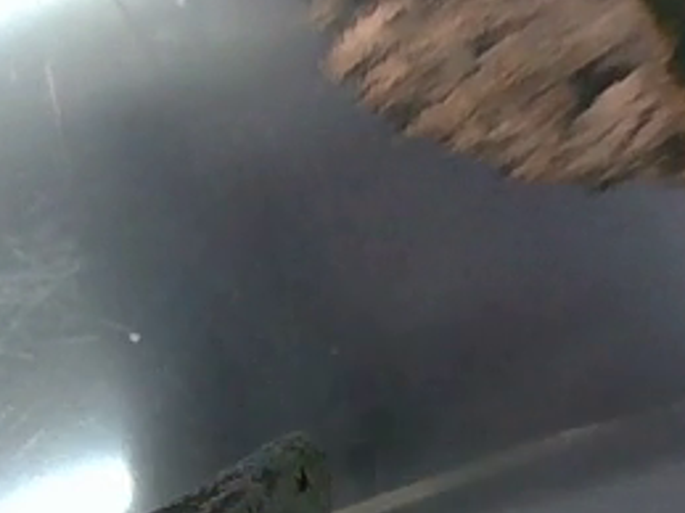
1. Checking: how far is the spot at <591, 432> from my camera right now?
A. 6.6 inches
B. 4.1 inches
A.
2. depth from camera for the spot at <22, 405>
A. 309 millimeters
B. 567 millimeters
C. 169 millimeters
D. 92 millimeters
C.
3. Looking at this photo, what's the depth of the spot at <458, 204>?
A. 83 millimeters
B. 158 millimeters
B.
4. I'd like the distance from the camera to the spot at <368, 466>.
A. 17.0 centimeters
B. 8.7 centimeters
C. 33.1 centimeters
A.
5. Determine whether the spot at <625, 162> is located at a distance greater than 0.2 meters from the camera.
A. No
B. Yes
A.
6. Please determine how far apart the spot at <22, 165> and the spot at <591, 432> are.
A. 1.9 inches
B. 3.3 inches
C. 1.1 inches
B.
